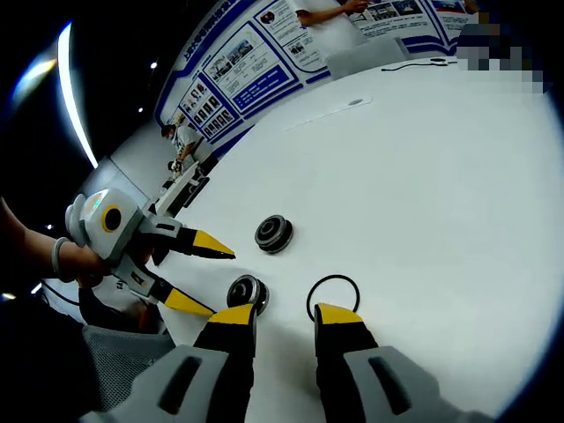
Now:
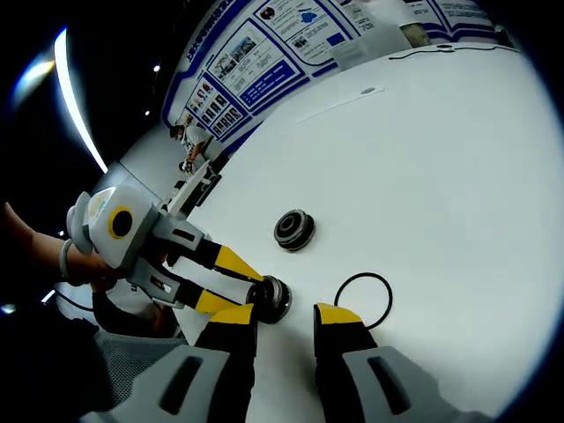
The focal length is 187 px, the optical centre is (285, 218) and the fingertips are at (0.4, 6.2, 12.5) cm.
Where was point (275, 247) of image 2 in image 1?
[255, 249]
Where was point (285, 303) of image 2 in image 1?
[262, 301]
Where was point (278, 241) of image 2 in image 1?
[259, 244]
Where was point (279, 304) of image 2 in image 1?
[257, 302]
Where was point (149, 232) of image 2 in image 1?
[135, 229]
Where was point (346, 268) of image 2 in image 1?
[319, 269]
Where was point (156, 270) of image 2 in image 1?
[137, 267]
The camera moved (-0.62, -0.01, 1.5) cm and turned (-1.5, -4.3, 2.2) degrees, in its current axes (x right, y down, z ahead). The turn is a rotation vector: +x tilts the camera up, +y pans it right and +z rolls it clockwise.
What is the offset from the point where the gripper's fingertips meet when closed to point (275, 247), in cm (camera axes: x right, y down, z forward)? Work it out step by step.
Same point in image 1: (255, 249)
Lens distortion: small
Corrected for the turn = (255, 249) rotated by (1.5, 4.3, -2.2) degrees = (270, 245)
Shift in x = 270 − 275 = -5 px, too small to triangulate
Depth ≈ 21.4 cm
Right of the camera = (x − centre x) × depth ÷ focal length = (275 − 285) × 21.4 ÷ 187 = -1.1 cm
Down from the camera = (y − centre y) × depth ÷ focal length = (247 − 218) × 21.4 ÷ 187 = 3.3 cm
Offset = (right, down, depth) − fingertips = (-1.1, 3.3, 21.4) − (0.4, 6.2, 12.5) = (-1.5, -2.9, 8.9) cm
Between the fingers? no
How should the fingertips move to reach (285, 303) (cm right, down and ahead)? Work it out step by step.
Same point in image 1: (262, 301)
Lens distortion: small
Corrected for the turn = (262, 301) rotated by (1.5, 4.3, -2.2) degrees = (279, 295)
Shift in y = 295 − 303 = -8 px, too small to triangulate
Depth ≈ 14.5 cm
Right of the camera ≈ 0.0 cm
Down from the camera ≈ 7.1 cm
Offset = (right, down, depth) − fingertips = (0.0, 7.1, 14.5) − (0.4, 6.2, 12.5) = (-0.4, 0.9, 2.0) cm
Between the fingers? no
